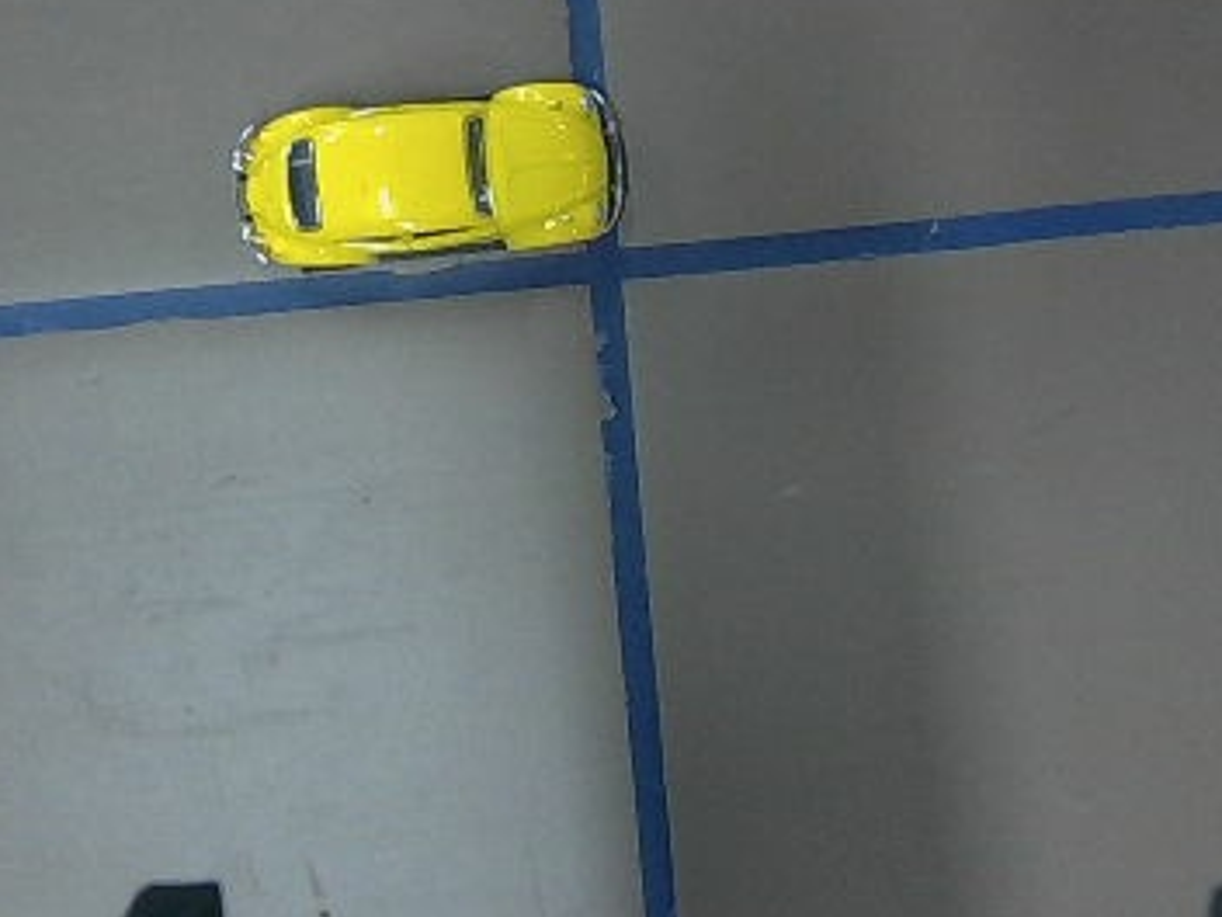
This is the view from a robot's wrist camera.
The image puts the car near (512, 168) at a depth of 0.460 metres.
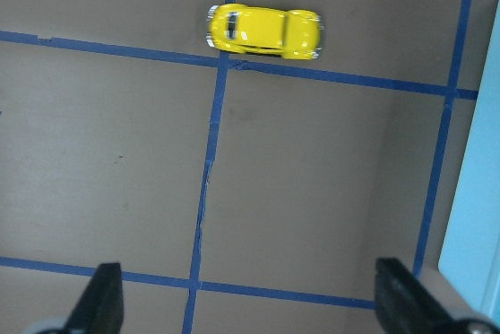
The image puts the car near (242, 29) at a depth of 0.407 metres.
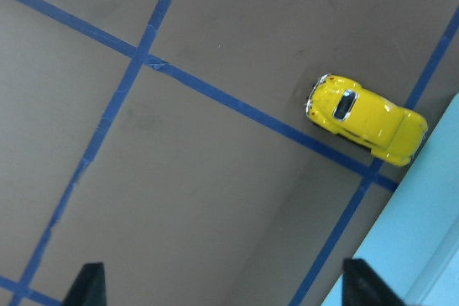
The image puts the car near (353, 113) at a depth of 0.321 metres.
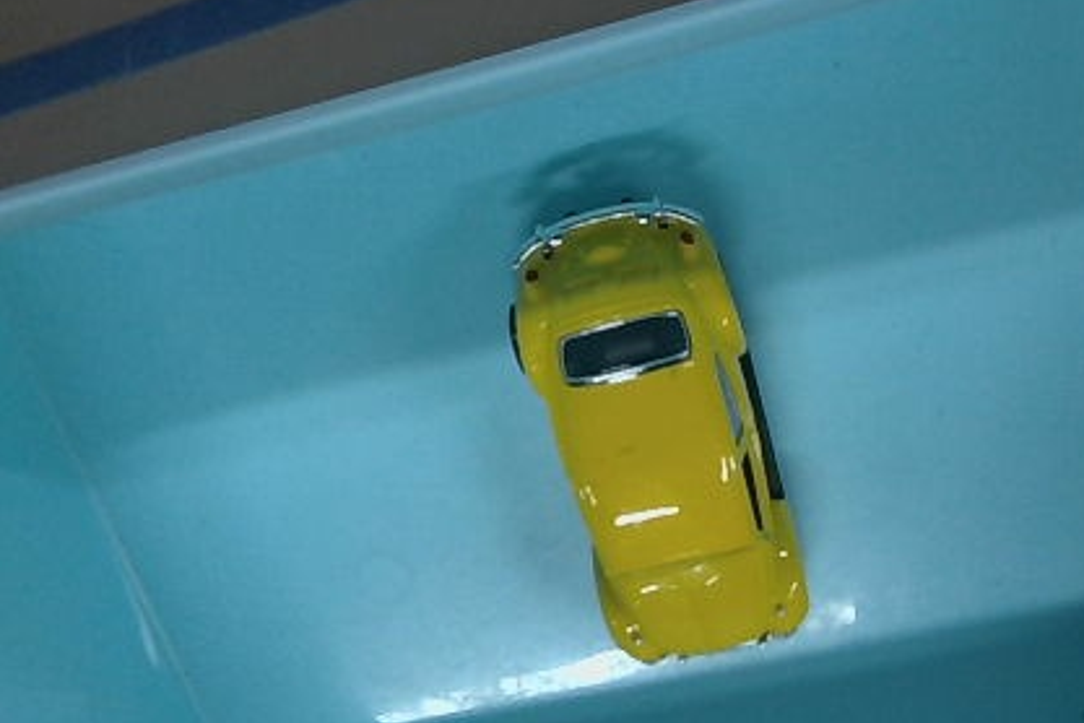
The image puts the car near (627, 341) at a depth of 0.234 metres.
